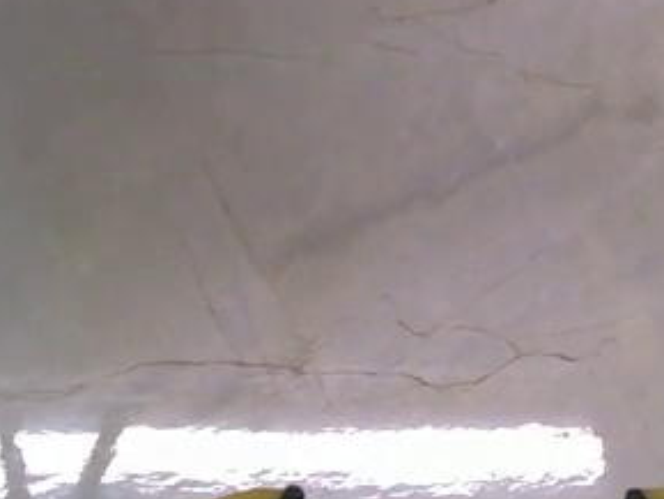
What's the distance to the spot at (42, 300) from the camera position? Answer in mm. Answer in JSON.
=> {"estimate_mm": 144}
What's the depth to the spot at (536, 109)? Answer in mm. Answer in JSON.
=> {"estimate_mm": 154}
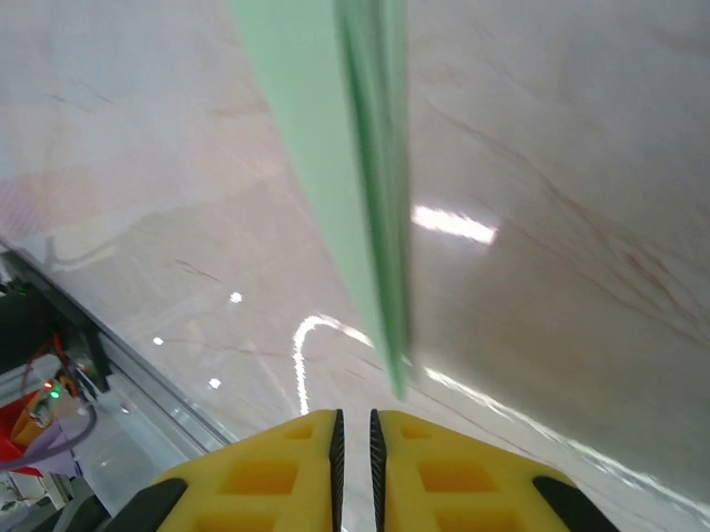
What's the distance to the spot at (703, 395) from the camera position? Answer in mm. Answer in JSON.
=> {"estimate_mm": 70}
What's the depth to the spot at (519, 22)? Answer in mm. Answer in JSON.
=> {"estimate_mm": 67}
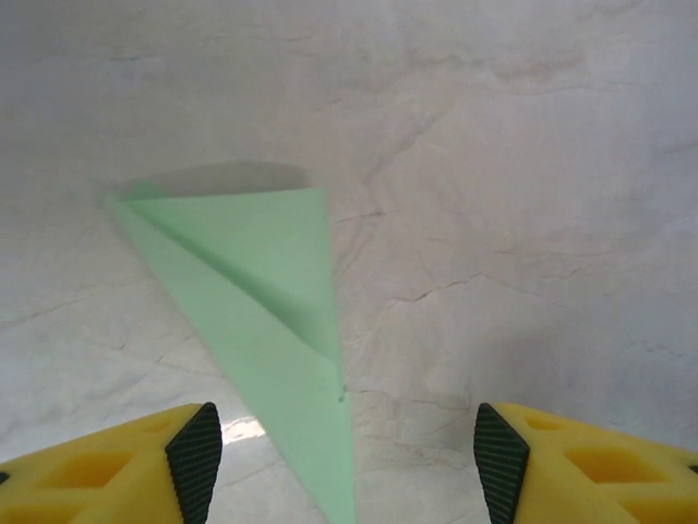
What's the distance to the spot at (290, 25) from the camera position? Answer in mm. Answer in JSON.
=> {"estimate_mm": 186}
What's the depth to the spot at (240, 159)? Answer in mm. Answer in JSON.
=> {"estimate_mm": 181}
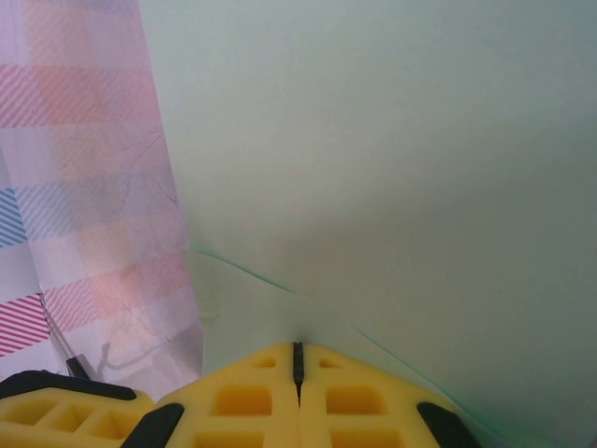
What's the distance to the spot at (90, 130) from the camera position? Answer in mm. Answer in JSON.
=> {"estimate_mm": 183}
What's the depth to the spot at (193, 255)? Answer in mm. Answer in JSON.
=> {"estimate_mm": 129}
